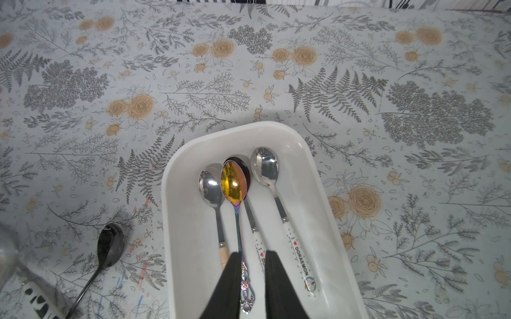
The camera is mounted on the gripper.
Does the silver spoon at column 110, row 240 lie left or right of the jaws?
(A) left
(B) right
Answer:
A
Up or down from the gripper's aim in the wrist cam: how far to the white printed handle at column 306, row 269?
(A) up: 11 cm
(B) down: 11 cm
Answer:
B
Forward gap along the gripper's axis between gripper tips and the gold spoon at column 233, row 180?
(A) 49 cm
(B) 25 cm
(C) 13 cm
Answer:
C
How far must the end effector move forward until its tips are level with the white printed handle at column 306, row 269?
(A) 31 cm
(B) 15 cm
(C) 7 cm
Answer:
C
Relative to my gripper, is the gold spoon at column 233, row 180 on the left or the right?
(A) left
(B) right
Answer:
A
side-to-side offset of the white printed handle at column 306, row 269 from fingertips
(A) right: 6 cm
(B) left: 6 cm
Answer:
A
How far must the jaws travel forward to reach the level of the silver spoon at column 110, row 240?
(A) 19 cm
(B) 9 cm
(C) 13 cm
Answer:
B
